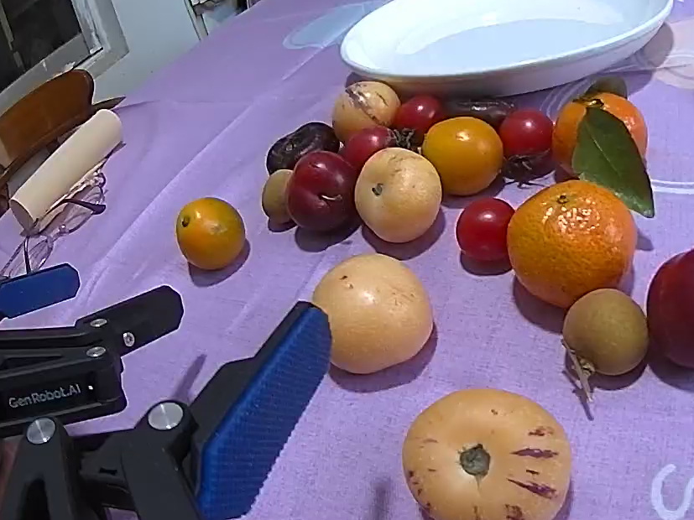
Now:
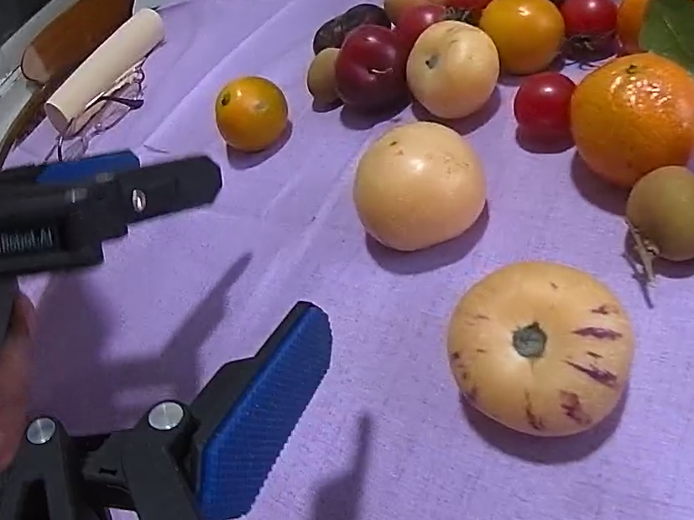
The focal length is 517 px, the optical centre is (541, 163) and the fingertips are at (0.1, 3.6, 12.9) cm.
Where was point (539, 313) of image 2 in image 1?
[481, 436]
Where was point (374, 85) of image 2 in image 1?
[325, 210]
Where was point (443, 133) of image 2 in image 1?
[390, 265]
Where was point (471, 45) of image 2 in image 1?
[414, 174]
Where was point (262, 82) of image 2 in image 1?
[219, 204]
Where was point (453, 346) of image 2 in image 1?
[408, 465]
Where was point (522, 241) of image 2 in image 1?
[468, 362]
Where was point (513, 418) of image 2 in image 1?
out of view
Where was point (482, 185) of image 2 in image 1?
[429, 312]
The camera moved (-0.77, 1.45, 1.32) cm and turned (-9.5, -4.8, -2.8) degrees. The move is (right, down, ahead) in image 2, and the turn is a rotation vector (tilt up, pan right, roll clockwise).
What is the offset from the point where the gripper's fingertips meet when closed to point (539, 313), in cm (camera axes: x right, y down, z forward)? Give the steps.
Same point in image 1: (481, 436)
Lens distortion: too large to triangulate
Depth ≈ 12.0 cm
Right of the camera = (x - centre x) * depth / focal length = (539 - 541) * 12.0 / 517 = 0.0 cm
Down from the camera = (y - centre y) * depth / focal length = (313 - 163) * 12.0 / 517 = 3.5 cm
Offset = (right, down, depth) - fingertips = (0.0, 3.5, 12.0) - (0.1, 3.6, 12.9) = (-0.1, -0.1, -0.9) cm
Would the fingertips close on that exact spot? yes
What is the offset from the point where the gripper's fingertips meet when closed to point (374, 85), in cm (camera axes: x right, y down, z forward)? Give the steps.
Same point in image 1: (325, 210)
Lens distortion: too large to triangulate
Depth ≈ 22.4 cm
Right of the camera ≈ -7.6 cm
Down from the camera ≈ -3.5 cm
Offset = (right, down, depth) - fingertips = (-7.6, -3.5, 22.4) - (0.1, 3.6, 12.9) = (-7.7, -7.1, 9.5) cm
Would the fingertips close on that exact spot? no
